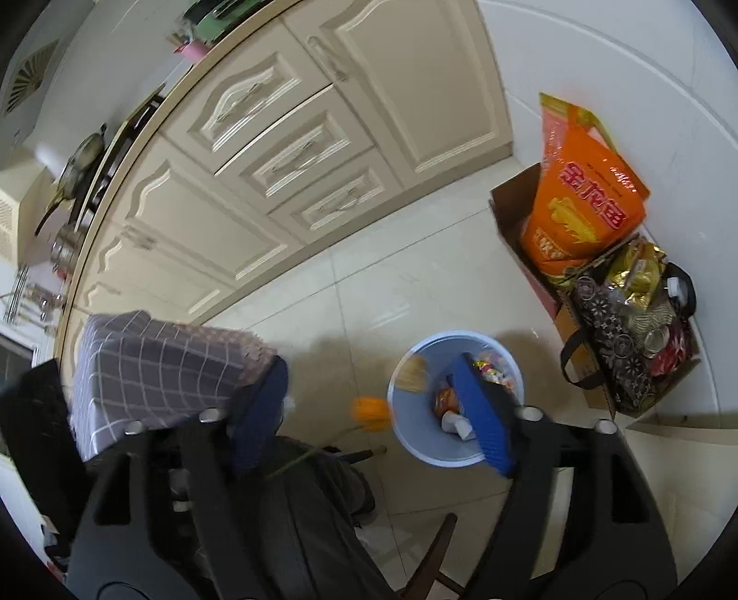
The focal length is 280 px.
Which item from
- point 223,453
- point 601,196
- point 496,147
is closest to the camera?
point 223,453

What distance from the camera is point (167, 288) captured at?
100.6cm

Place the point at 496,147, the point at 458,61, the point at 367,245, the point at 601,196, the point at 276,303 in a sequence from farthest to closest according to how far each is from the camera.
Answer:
the point at 276,303
the point at 367,245
the point at 496,147
the point at 458,61
the point at 601,196

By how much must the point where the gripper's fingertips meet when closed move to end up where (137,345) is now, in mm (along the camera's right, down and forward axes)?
(-320, 45, 155)

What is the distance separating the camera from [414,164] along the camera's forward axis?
817 millimetres

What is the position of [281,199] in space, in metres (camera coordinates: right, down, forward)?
(-0.276, -0.261, 0.814)

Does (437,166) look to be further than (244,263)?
No

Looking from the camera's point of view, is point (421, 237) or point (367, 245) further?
point (367, 245)

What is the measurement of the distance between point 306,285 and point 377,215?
37.7 centimetres

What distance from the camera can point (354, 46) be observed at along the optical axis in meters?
0.468

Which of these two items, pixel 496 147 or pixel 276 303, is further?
pixel 276 303

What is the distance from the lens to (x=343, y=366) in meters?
0.872

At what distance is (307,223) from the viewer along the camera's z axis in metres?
0.934

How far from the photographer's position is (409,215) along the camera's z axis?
3.177 feet

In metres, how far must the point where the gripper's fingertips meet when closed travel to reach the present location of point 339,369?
0.786

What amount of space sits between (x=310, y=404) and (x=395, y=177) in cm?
78.2

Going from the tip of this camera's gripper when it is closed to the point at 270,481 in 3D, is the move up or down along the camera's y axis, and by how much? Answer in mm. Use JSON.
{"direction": "down", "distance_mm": 201}

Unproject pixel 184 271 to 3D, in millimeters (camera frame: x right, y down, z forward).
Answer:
(-740, -53, 955)

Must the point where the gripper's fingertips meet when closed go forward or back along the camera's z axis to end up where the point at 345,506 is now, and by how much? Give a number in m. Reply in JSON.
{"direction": "forward", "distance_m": 0.180}

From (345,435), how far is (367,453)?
148mm

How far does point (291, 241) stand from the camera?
98.9 cm

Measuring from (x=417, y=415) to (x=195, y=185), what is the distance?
0.833 m

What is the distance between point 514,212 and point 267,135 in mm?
683

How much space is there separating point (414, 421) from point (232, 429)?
21.39 inches

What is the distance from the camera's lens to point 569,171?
1.396 ft

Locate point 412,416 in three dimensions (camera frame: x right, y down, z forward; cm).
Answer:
(8.4, 26.9, 53.8)

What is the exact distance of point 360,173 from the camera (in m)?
0.803
